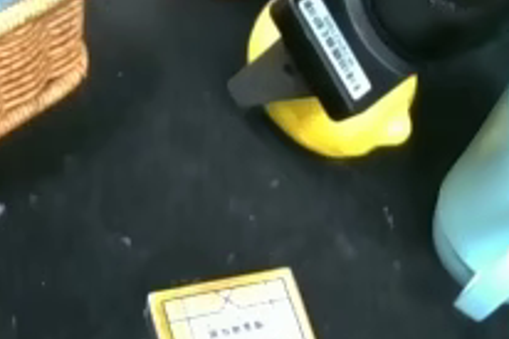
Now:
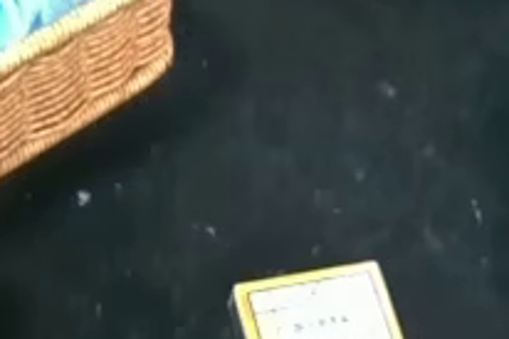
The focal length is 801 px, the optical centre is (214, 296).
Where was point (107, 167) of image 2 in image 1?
[21, 178]
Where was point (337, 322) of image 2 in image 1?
[250, 329]
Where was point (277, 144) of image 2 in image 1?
[193, 154]
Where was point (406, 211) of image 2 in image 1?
[320, 218]
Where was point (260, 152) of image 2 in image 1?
[176, 162]
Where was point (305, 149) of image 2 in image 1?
[220, 159]
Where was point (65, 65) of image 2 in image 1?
out of view
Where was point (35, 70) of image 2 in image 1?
out of view
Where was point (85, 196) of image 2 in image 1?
out of view
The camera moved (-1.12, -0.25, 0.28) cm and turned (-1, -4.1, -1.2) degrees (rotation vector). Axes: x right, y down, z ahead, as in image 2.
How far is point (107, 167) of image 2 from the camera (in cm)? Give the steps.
Match in image 1: (21, 178)
Lens distortion: small
Without the rotation = (21, 178) rotated by (1, 4.1, 1.2) degrees = (83, 162)
Shift in x = 83 - 107 = -24 px
Pixels from centre = 83 - 214 = -131 px
Depth = (focal length * move right - pixels from centre * move ahead) / shift = (801 * (-1.12) - (-131) * 0.28) / (-24) = (-897.12 - (-36.68)) / (-24) = -860.44 / (-24) = 35.9 cm
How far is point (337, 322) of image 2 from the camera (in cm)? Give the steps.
Match in image 1: (250, 329)
Lens distortion: small
Without the rotation = (250, 329) rotated by (1, 4.1, 1.2) degrees = (307, 317)
Shift in x = 307 - 337 = -30 px
Pixels from centre = 307 - 214 = 93 px
Depth = (focal length * move right - pixels from centre * move ahead) / shift = (801 * (-1.12) - 93 * 0.28) / (-30) = (-897.12 - 26.04) / (-30) = -923.16 / (-30) = 30.8 cm
